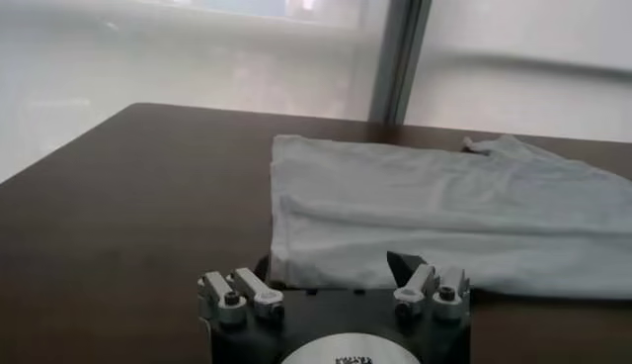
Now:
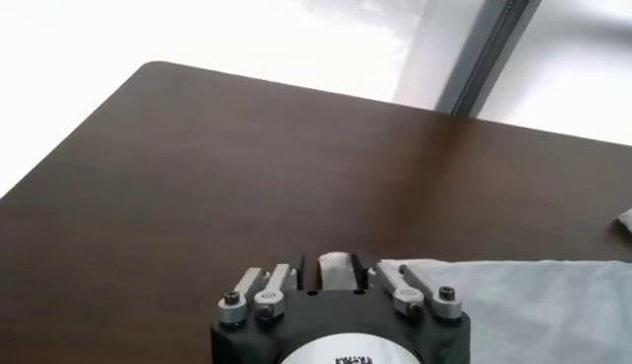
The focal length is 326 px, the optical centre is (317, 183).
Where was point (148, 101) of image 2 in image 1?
[133, 122]
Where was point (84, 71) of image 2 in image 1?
[82, 127]
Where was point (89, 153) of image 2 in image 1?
[92, 145]
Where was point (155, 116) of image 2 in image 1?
[137, 128]
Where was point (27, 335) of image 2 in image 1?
[59, 210]
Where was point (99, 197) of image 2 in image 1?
[99, 162]
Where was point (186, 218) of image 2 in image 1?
[156, 169]
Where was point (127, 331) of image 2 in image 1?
[117, 210]
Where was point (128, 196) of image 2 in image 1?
[118, 161]
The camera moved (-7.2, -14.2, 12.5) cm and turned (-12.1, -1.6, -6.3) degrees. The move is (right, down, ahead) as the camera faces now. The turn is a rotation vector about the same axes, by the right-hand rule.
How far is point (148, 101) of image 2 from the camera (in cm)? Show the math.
Same point in image 1: (133, 122)
Lens distortion: small
Corrected for the turn = (133, 122) rotated by (12.1, 1.6, 6.3) degrees = (144, 27)
Shift in y = 27 - 101 = -74 px
Pixels from centre = 27 - 183 = -156 px
Depth = (focal length · move down - pixels from centre · move ahead) / shift = (326 · (-14.2) - (-156) · 12.5) / (-74) = (-4629.2 - (-1950)) / (-74) = -2679.2 / (-74) = 36.2 cm
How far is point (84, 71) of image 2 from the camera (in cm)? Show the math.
Same point in image 1: (82, 127)
Lens distortion: small
Corrected for the turn = (82, 127) rotated by (12.1, 1.6, 6.3) degrees = (92, 27)
Shift in y = 27 - 71 = -44 px
Pixels from centre = 27 - 183 = -156 px
Depth = (focal length · move down - pixels from centre · move ahead) / shift = (326 · (-14.2) - (-156) · 12.5) / (-44) = (-4629.2 - (-1950)) / (-44) = -2679.2 / (-44) = 60.9 cm
